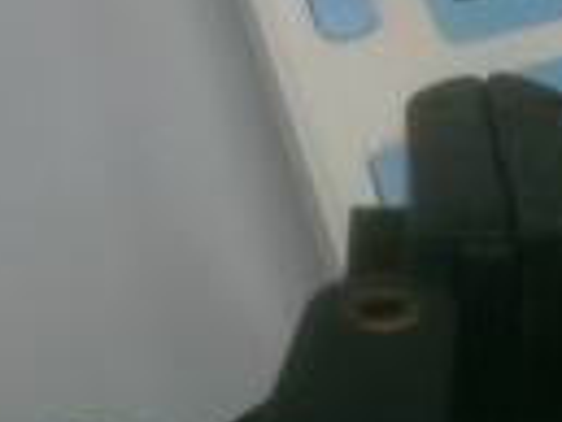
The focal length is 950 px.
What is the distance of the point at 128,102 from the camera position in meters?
0.20

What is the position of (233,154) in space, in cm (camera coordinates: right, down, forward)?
(-0.9, -1.2, 20.0)

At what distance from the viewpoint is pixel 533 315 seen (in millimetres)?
81

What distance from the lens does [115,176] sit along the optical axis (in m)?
0.20

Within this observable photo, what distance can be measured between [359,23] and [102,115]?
0.198 feet

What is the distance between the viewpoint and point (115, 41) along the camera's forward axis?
0.21 m

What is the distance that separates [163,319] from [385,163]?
54 mm

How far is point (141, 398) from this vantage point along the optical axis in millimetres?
182

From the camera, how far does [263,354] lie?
185mm

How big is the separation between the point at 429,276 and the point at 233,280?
10.9 centimetres

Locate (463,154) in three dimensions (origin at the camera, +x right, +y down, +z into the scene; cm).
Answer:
(1.9, -0.6, 9.5)

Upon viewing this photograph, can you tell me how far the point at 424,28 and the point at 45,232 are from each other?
3.32 inches

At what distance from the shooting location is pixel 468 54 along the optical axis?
0.17 meters

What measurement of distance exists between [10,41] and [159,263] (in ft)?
0.20

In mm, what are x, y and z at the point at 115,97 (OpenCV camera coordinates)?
(-35, -24, 205)

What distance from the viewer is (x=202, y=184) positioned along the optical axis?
0.20 meters

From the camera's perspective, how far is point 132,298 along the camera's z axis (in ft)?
0.62
